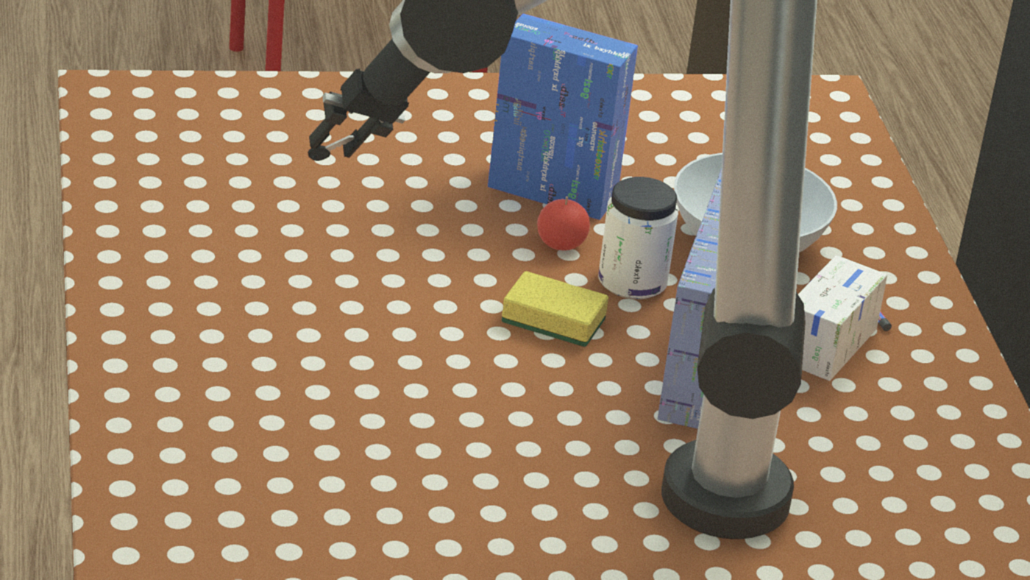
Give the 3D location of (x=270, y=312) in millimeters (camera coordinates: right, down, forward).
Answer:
(-271, 25, 3053)

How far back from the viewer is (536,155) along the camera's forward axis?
3266 mm

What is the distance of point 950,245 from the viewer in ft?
16.170

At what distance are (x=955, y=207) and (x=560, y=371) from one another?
7.144ft

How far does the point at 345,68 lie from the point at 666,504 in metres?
2.565

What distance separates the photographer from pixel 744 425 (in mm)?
2744

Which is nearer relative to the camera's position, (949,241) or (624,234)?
(624,234)

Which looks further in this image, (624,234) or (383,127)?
(624,234)

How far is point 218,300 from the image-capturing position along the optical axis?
10.047 feet

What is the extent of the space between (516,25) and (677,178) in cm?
26.1

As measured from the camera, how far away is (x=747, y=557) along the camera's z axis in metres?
2.771

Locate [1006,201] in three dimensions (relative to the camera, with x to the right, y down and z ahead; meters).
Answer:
(0.652, -0.118, 3.655)

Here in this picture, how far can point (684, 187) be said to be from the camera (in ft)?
10.726

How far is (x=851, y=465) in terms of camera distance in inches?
114.86

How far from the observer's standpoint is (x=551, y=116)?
3.231 meters

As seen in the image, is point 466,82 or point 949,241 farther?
point 949,241

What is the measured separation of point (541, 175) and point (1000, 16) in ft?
8.669

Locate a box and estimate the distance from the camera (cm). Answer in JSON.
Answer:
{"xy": [839, 314], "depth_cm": 301.9}
